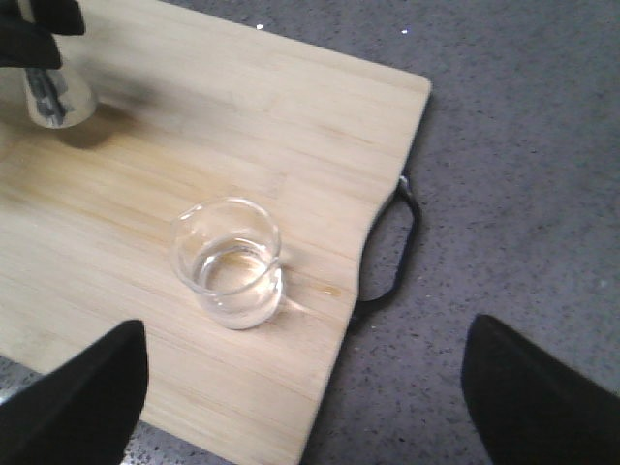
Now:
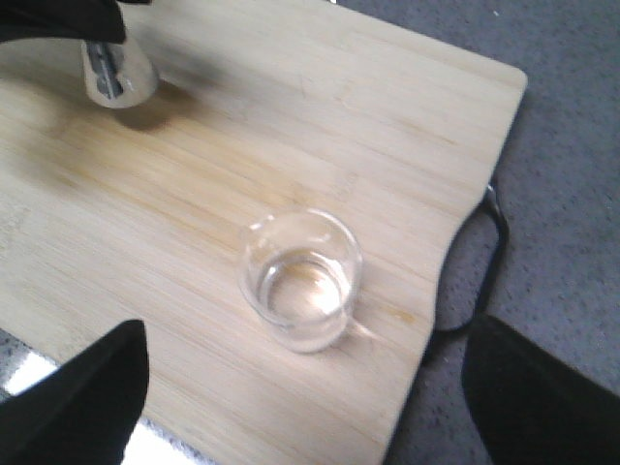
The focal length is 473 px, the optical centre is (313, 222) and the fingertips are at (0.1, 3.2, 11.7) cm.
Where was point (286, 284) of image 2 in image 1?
[223, 271]
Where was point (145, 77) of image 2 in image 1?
[85, 101]
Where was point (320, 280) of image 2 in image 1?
[252, 265]
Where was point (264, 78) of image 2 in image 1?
[198, 96]
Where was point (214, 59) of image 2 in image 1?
[150, 82]
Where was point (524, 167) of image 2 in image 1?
[434, 159]
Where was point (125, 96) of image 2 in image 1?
[66, 117]
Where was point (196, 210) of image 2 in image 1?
[138, 215]
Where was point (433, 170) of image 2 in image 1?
[352, 166]
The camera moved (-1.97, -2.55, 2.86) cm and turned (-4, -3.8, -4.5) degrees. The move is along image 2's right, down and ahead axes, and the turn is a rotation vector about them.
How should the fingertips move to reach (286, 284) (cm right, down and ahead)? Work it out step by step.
In image 1: (223, 271)
Lens distortion: small
Without the rotation = (223, 271) rotated by (4, 3.8, 4.5) degrees = (253, 232)
Shift in y = 232 - 284 = -52 px
Pixels from centre = 232 - 222 = 10 px
Depth = (focal length * move down - pixels from centre * move ahead) / shift = (473 * (-2.55) - 10 * 2.86) / (-52) = (-1206.15 - 28.6) / (-52) = -1234.75 / (-52) = 23.7 cm
Right of the camera = (x - centre x) * depth / focal length = (286 - 313) * 23.7 / 473 = -1.4 cm
Down from the camera = (y - centre y) * depth / focal length = (284 - 222) * 23.7 / 473 = 3.1 cm
Offset = (right, down, depth) - fingertips = (-1.4, 3.1, 23.7) - (0.1, 3.2, 11.7) = (-1.5, -0.1, 12.0) cm
Would closing now pinch that exact spot? no
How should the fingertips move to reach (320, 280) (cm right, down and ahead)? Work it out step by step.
In image 1: (252, 265)
Lens distortion: small
Without the rotation = (252, 265) rotated by (4, 3.8, 4.5) degrees = (282, 228)
Shift in y = 228 - 280 = -52 px
Pixels from centre = 228 - 222 = 6 px
Depth = (focal length * move down - pixels from centre * move ahead) / shift = (473 * (-2.55) - 6 * 2.86) / (-52) = (-1206.15 - 17.16) / (-52) = -1223.31 / (-52) = 23.5 cm
Right of the camera = (x - centre x) * depth / focal length = (320 - 313) * 23.5 / 473 = 0.3 cm
Down from the camera = (y - centre y) * depth / focal length = (280 - 222) * 23.5 / 473 = 2.9 cm
Offset = (right, down, depth) - fingertips = (0.3, 2.9, 23.5) - (0.1, 3.2, 11.7) = (0.2, -0.3, 11.8) cm
Would closing now pinch that exact spot? no
